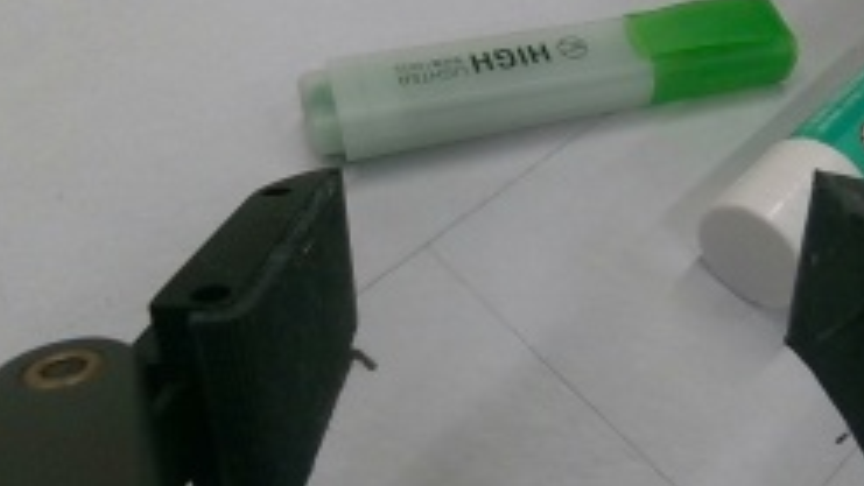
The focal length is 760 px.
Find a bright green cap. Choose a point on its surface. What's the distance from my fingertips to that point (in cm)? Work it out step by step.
Where the fingertips would meet: at (558, 264), depth ≈ 10.8 cm
Bright green cap: at (715, 50), depth ≈ 18.3 cm
Ahead = object depth - fingertip depth = 18.3 - 10.8 = 7.5 cm
Right of the fingertips ≈ 4.1 cm
Down from the fingertips ≈ -5.5 cm
Straight-line distance = sqrt(ahead^2 + right^2 + down^2) = sqrt(7.5^2 + 4.1^2 + (-5.5)^2) = 10.2 cm
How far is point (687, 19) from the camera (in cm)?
18.6
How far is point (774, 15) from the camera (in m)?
0.190
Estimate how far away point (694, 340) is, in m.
0.159
